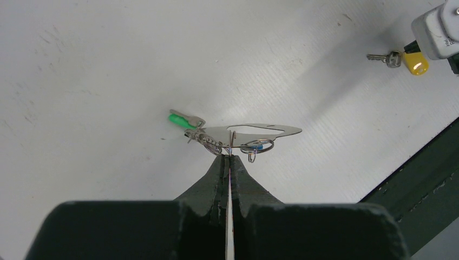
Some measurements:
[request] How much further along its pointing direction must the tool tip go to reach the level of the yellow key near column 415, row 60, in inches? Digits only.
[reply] 8.6
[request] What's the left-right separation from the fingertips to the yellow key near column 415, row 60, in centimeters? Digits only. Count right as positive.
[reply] +26.9
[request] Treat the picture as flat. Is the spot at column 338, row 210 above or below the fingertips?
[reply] below
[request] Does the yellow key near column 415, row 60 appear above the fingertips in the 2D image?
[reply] yes
